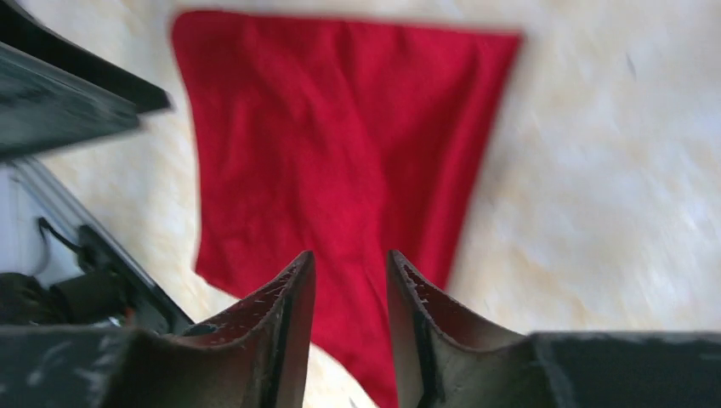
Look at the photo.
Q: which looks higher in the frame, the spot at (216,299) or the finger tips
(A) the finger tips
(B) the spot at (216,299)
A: A
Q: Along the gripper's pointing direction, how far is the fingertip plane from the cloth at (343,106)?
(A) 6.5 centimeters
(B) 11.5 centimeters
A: B
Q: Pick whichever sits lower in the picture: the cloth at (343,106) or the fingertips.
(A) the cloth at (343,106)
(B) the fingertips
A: B
